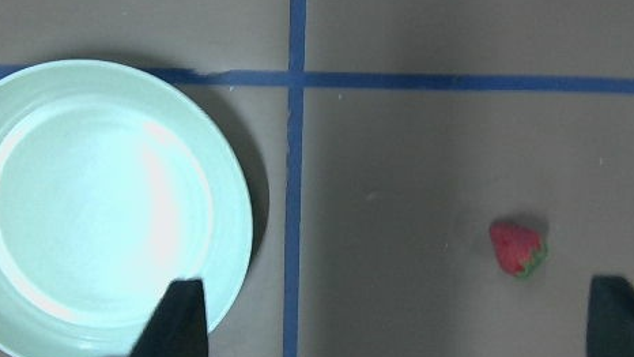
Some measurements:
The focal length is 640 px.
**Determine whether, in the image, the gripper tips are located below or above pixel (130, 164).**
Below.

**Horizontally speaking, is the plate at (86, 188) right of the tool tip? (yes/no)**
No.

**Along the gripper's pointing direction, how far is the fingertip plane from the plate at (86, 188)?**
Approximately 0.235 m.

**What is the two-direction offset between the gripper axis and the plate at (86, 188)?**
0.184 m to the left, 0.047 m down.

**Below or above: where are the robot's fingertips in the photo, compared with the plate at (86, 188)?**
Below.

